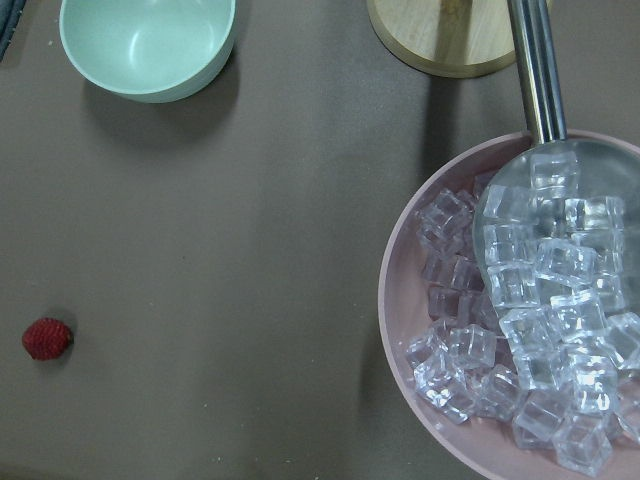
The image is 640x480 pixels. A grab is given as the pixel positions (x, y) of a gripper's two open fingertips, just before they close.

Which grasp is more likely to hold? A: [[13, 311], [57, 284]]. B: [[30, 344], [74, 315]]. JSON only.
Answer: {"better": "B", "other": "misses"}

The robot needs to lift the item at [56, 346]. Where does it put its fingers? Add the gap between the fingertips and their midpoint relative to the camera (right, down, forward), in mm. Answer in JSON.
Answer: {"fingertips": [[17, 349], [95, 331]], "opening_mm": 64, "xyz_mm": [-205, 79, 357]}

